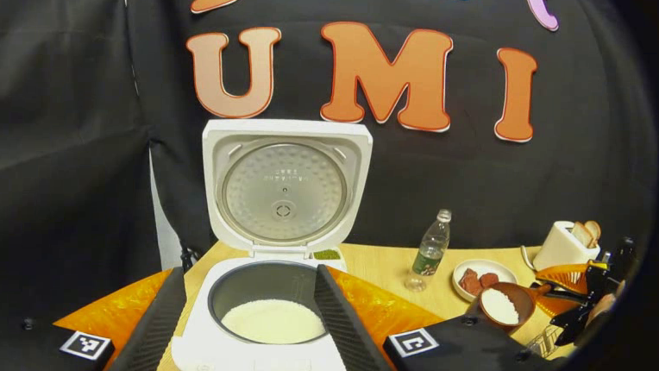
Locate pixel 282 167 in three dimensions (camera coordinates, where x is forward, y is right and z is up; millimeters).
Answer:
(401, -69, 29)

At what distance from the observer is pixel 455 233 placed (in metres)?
0.79

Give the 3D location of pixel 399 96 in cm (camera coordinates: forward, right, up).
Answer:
(69.6, 20.3, 26.0)

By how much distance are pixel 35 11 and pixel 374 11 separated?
3.222ft

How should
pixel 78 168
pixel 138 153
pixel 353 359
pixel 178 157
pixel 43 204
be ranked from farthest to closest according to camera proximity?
pixel 178 157, pixel 138 153, pixel 78 168, pixel 43 204, pixel 353 359

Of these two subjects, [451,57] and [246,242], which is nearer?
[246,242]

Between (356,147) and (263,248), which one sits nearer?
(356,147)

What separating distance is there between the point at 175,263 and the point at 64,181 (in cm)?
76.2

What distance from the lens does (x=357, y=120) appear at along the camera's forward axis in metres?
0.74

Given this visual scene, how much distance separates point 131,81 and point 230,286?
910 mm

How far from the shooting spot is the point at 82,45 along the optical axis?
1.575 feet

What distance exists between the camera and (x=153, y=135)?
0.88 meters

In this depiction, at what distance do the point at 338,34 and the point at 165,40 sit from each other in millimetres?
645

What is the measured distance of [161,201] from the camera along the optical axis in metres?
0.97

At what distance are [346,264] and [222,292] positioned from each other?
15.85 inches

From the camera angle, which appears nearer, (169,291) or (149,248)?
(169,291)

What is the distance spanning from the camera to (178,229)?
3.446ft

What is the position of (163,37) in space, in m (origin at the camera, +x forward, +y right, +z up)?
(0.739, -0.572, 0.627)

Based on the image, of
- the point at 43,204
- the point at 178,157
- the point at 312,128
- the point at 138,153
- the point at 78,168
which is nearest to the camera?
the point at 312,128

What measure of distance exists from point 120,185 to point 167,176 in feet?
0.73

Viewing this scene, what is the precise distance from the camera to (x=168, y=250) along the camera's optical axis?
1.09 m

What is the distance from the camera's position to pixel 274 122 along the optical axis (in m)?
0.37

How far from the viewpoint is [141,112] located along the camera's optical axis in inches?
32.53
